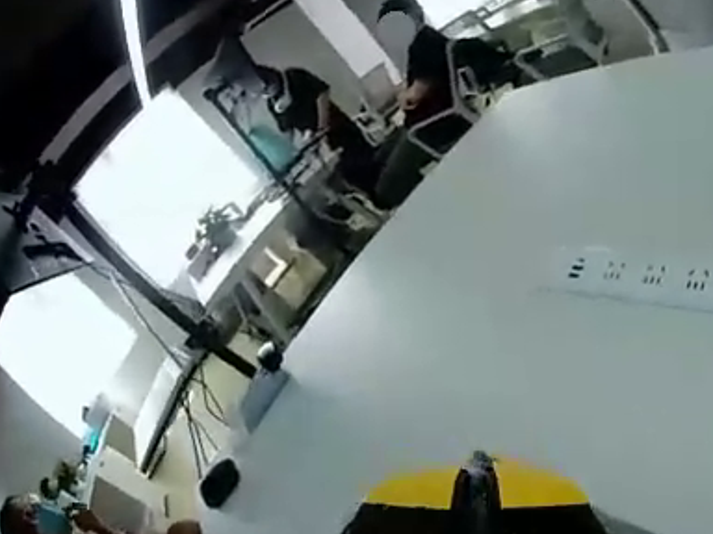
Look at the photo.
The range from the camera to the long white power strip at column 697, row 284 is 0.2 metres.
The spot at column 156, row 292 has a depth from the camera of 0.8 metres.
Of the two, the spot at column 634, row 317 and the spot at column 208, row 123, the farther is the spot at column 208, row 123.
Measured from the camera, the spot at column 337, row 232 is 2.2 metres away.
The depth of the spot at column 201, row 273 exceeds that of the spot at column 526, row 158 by 2.5 metres.
